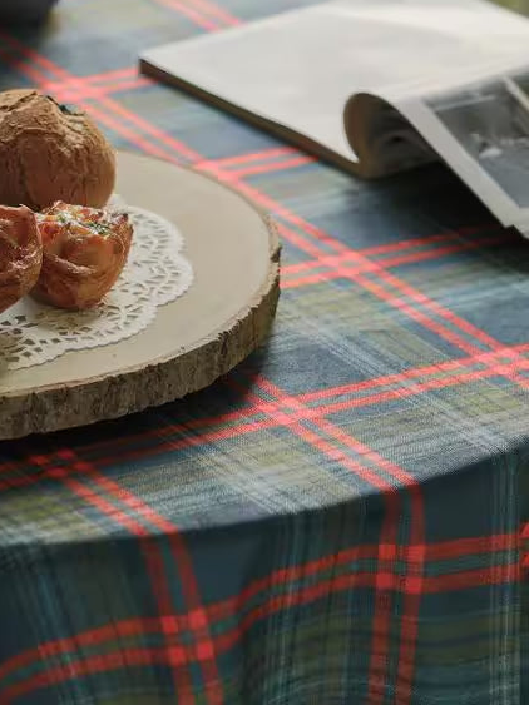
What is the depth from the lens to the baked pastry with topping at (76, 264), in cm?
164.9
